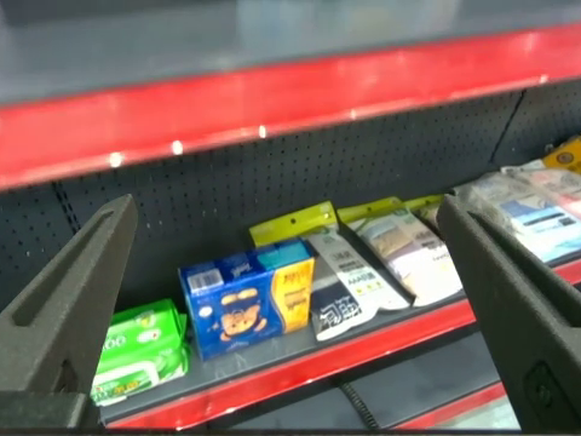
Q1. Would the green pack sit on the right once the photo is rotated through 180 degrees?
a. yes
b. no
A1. a

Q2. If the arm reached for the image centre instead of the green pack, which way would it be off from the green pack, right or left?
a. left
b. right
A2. b

